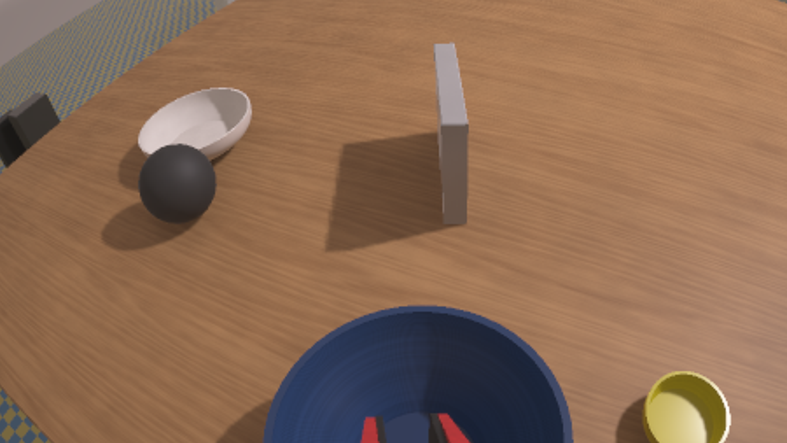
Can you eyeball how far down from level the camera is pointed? approximately 44 deg
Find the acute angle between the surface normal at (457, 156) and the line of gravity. approximately 90 deg
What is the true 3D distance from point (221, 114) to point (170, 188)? approximately 17.5 cm
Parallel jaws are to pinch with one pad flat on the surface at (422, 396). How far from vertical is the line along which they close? approximately 49 deg
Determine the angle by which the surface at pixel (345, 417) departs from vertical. approximately 39 deg
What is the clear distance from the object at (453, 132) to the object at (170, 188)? approximately 18.2 cm
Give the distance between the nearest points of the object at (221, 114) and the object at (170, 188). approximately 1.0 cm
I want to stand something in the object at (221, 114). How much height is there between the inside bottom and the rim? approximately 2.8 cm
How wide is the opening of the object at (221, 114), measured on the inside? approximately 11.4 cm
